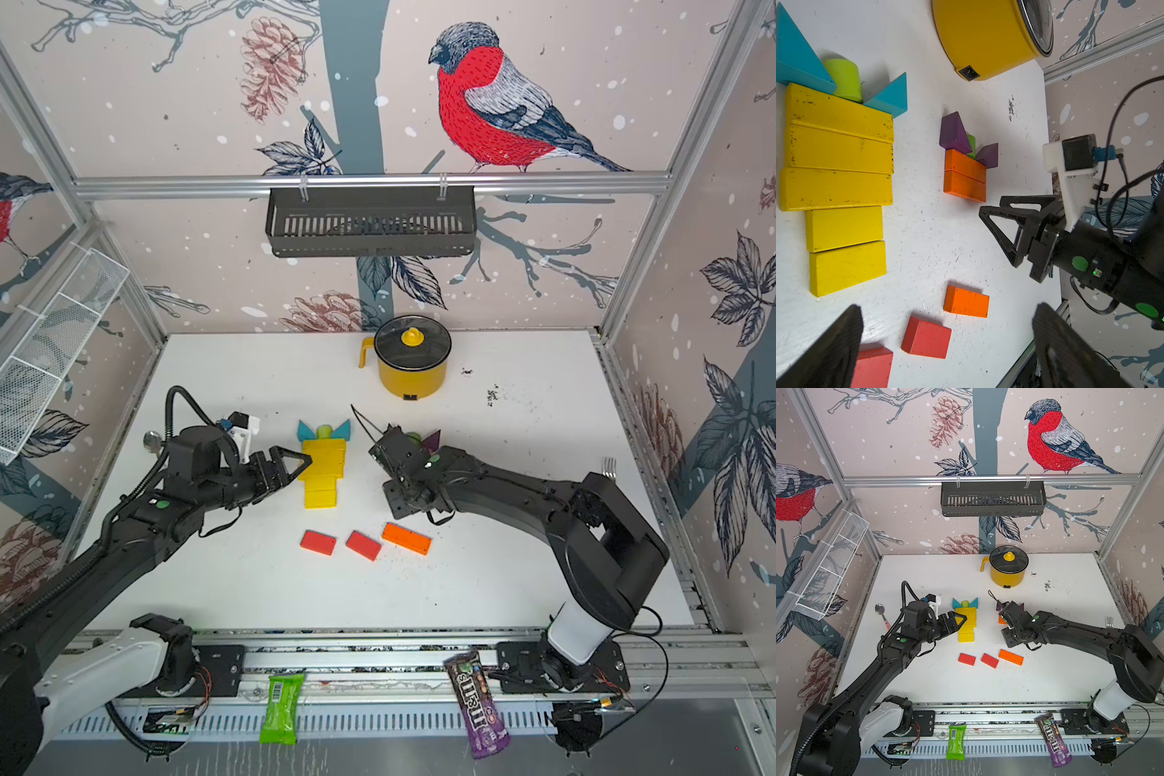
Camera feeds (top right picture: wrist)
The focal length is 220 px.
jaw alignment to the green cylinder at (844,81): Left by 0.09 m, then up by 0.08 m
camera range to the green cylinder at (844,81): 0.19 m
